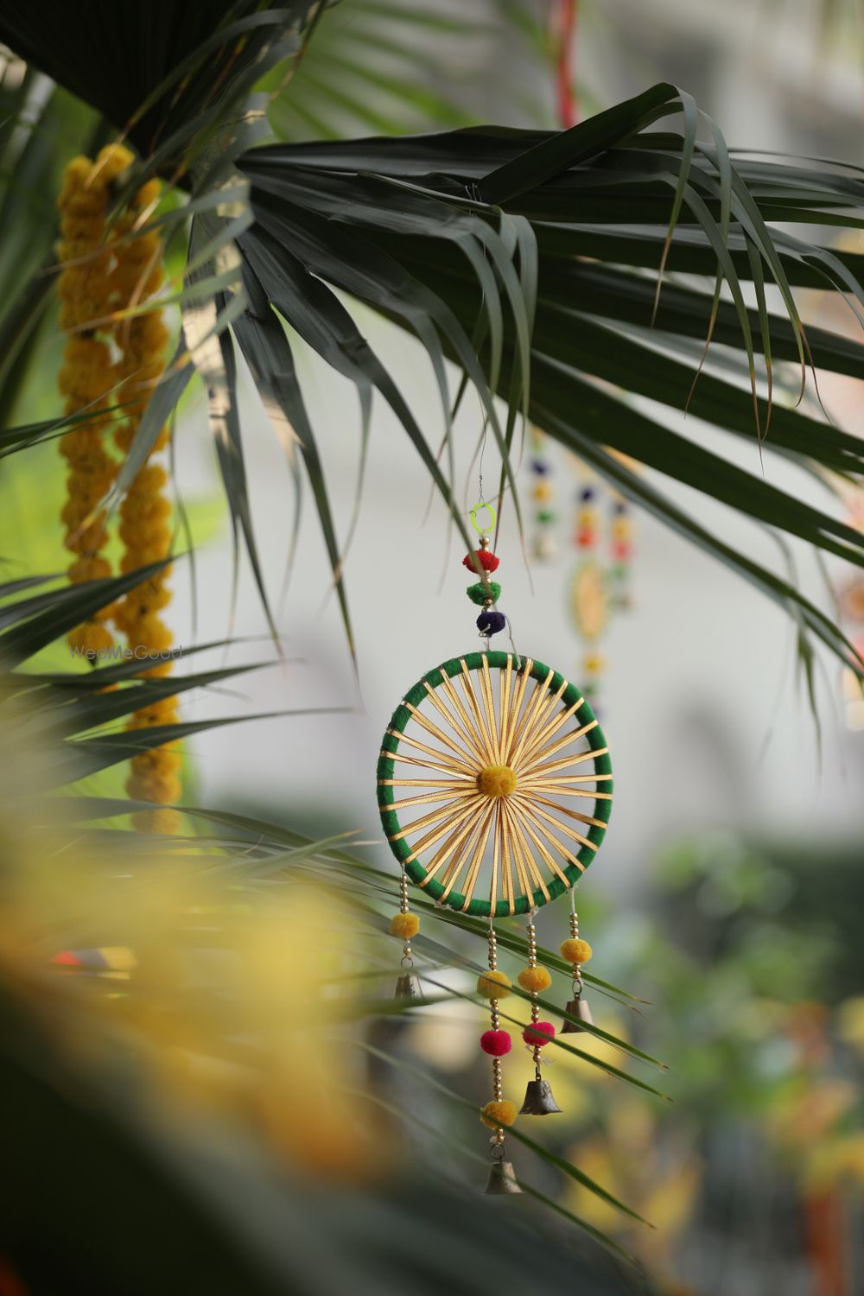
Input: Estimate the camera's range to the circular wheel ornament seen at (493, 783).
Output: 918 millimeters
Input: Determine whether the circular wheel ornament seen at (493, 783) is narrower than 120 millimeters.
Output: no
